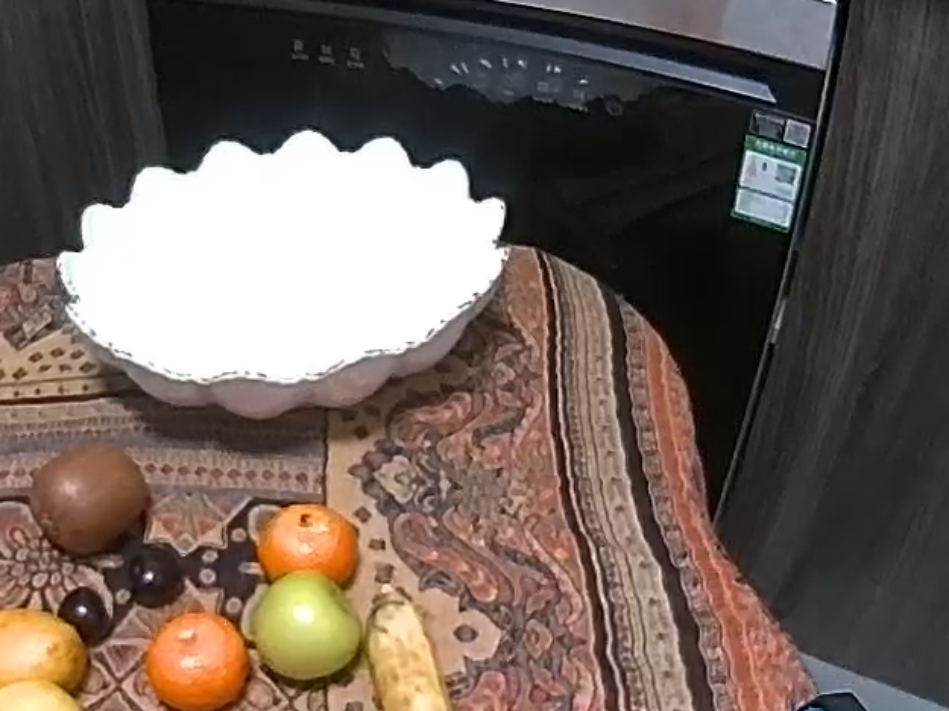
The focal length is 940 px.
Relative to the white scalloped bowl near (359, 263), the green apple in camera depth is closer.
Toward the white scalloped bowl near (359, 263), the green apple must move in the image in this vertical direction: up.
For it to be horizontally centred in the picture, the green apple would have to travel to the right.
